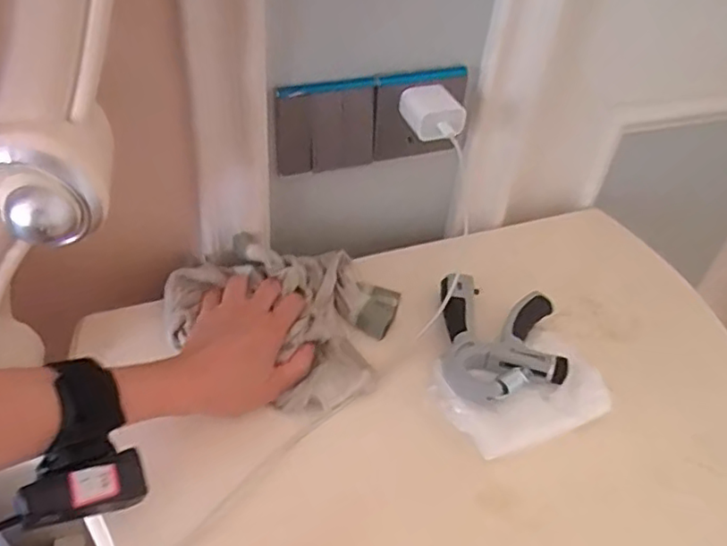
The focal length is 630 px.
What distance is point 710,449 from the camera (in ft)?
1.640

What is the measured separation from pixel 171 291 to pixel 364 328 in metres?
0.170

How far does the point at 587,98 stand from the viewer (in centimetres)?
61.7

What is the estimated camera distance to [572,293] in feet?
1.979

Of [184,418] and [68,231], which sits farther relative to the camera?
[184,418]

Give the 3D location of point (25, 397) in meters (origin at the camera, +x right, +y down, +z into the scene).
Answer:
(-0.187, 0.069, 0.348)

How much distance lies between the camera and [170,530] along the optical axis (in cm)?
40.7

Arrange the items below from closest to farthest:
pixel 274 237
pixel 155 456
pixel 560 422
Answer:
pixel 155 456, pixel 560 422, pixel 274 237

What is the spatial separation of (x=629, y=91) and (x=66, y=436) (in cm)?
58.8

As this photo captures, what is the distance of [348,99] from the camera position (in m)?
0.536

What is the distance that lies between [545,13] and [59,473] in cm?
50.7

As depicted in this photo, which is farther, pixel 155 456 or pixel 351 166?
pixel 351 166

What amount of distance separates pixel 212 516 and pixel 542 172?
1.505 feet

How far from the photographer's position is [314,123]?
539 millimetres

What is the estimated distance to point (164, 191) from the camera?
22.08 inches

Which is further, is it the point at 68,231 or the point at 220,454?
the point at 220,454

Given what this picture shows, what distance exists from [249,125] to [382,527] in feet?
1.088

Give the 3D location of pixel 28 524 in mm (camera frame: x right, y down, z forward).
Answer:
(-192, 144, 362)

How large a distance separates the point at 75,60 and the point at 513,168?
1.412ft

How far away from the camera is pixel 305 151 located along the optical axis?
554mm

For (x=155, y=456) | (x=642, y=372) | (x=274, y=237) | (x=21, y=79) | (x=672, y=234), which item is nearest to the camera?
(x=21, y=79)

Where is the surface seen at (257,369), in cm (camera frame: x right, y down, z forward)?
(-8.0, 7.3, 47.6)

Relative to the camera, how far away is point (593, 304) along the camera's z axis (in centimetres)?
59.8
